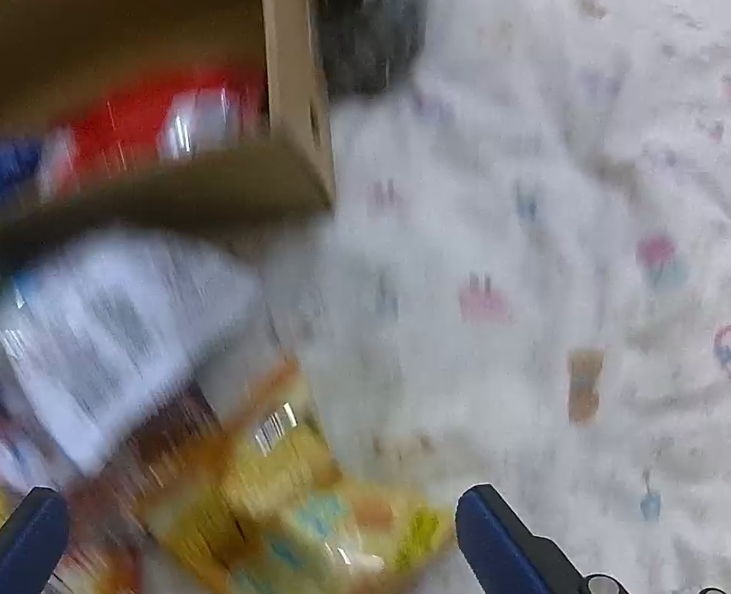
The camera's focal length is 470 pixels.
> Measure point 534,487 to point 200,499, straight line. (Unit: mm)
approximately 119mm
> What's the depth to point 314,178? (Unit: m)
approximately 0.188m
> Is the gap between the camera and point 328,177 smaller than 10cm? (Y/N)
N
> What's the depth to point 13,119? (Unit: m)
approximately 0.286m
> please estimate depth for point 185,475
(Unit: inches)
approximately 6.1in
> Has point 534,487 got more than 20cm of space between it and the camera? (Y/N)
N
